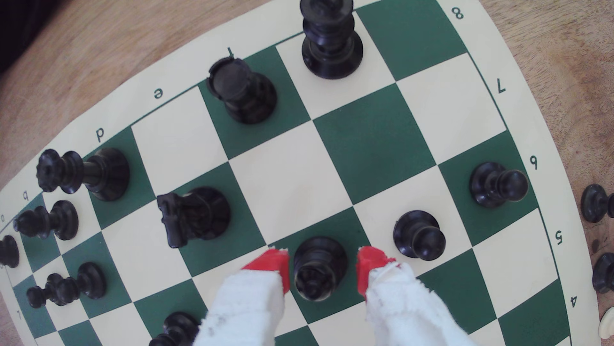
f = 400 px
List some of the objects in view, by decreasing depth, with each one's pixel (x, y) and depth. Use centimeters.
1. green and white chessboard: [437, 154]; 14.9 cm
2. black chess pawn: [62, 219]; 14.8 cm
3. black chess rook: [90, 281]; 14.7 cm
4. black chess pawn: [90, 281]; 14.7 cm
5. black chess pawn: [106, 174]; 14.3 cm
6. black chess pawn: [595, 203]; 13.7 cm
7. black chess pawn: [491, 185]; 13.7 cm
8. black chess pawn: [203, 213]; 13.6 cm
9. black chess pawn: [248, 97]; 13.5 cm
10. black chess pawn: [332, 49]; 13.4 cm
11. black chess pawn: [37, 297]; 13.2 cm
12. black chess pawn: [417, 234]; 12.4 cm
13. black chess pawn: [320, 263]; 12.1 cm

